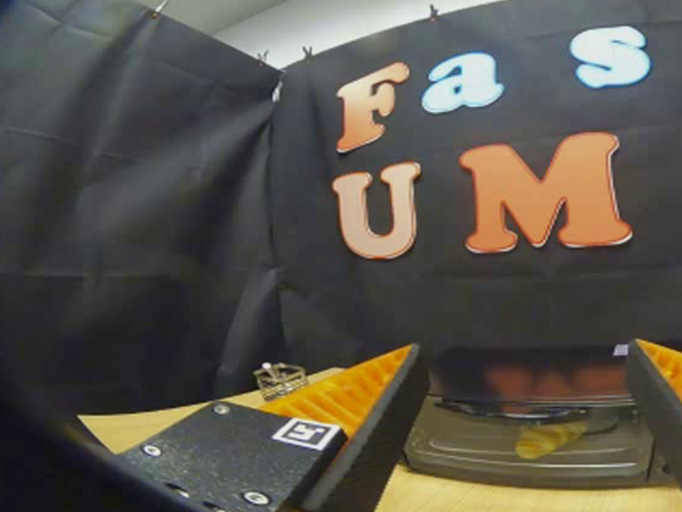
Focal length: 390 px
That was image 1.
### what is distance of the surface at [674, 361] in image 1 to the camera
91 mm.

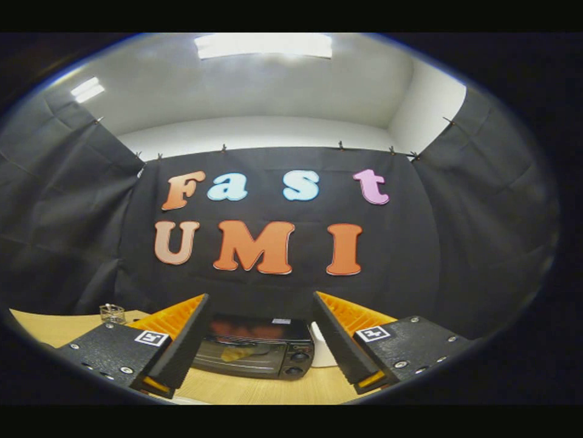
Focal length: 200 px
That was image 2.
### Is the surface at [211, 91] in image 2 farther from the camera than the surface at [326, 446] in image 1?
Yes.

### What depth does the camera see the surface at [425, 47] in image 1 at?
868 mm.

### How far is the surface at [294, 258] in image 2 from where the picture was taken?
780 mm.

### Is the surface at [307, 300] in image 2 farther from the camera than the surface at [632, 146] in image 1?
Yes.

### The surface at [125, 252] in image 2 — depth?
761 mm.

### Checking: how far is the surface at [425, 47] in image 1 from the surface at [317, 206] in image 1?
563 mm.

